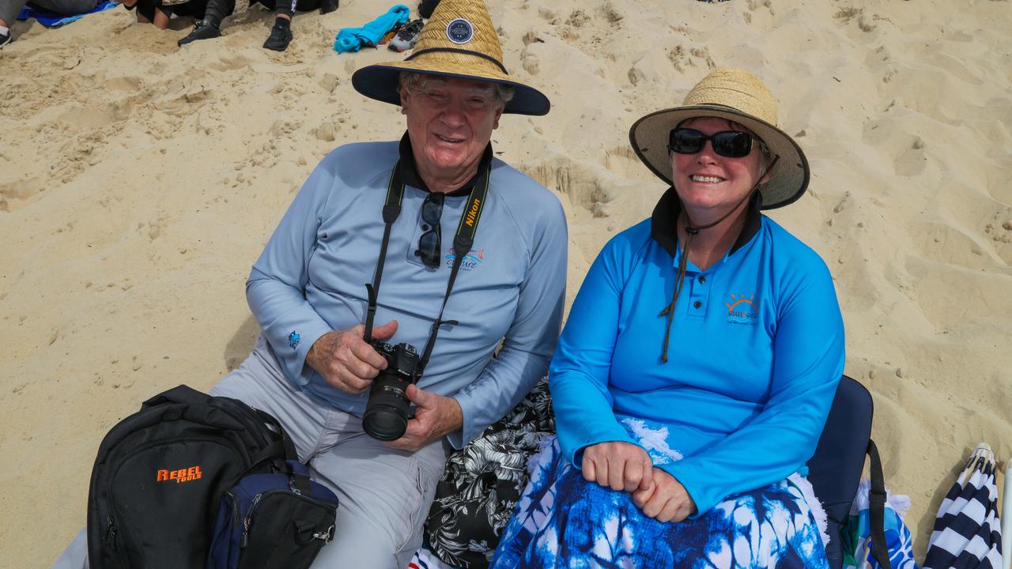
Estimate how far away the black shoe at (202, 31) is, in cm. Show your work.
Opposite edges: (177, 42), (221, 31)
Real size parallel to the image plane ≈ 35.8 cm
Apparent size = sqrt((221 - 177)^2 + (42 - 31)^2) = 45 px
Focal length ≈ 710 px
Depth = focal length * real size / apparent size = 710 * 35.8 / 45 = 564.8 cm
